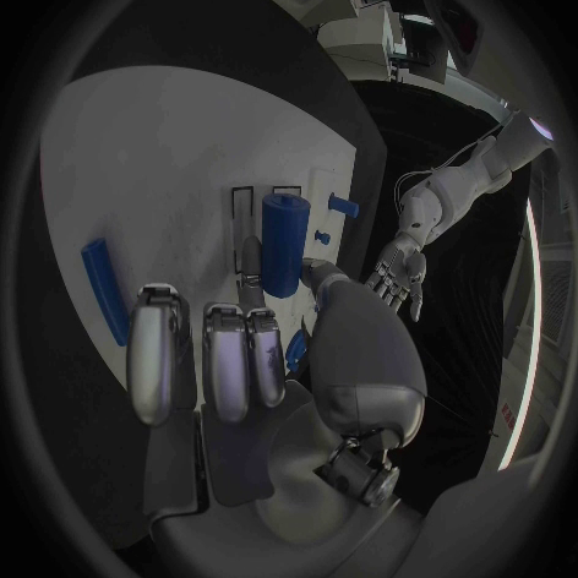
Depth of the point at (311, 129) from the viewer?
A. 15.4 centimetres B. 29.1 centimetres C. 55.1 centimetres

A.

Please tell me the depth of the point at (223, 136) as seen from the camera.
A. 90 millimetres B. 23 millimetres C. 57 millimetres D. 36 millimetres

A.

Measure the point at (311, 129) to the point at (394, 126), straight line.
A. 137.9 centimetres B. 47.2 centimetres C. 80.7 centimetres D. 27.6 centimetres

A.

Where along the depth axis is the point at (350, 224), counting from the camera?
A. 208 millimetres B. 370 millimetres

B.

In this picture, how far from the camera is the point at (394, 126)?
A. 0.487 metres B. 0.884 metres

B.

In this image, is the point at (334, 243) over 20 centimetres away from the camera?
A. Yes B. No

A.

